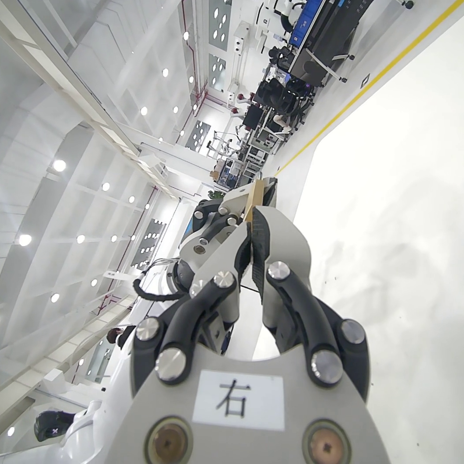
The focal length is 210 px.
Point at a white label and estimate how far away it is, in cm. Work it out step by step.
Location: (229, 398)
Edge pixels: (196, 396), (283, 404)
Size in the image = √((283 − 196)² + (404 − 396)²) = 87 px
Actual size ≈ 2.5 cm
Depth = focal length × actual size / size in the image = 210 × 2.5 / 87 = 6.0 cm
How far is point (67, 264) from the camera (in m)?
4.264
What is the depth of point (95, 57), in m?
3.330
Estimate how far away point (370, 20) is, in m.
2.515
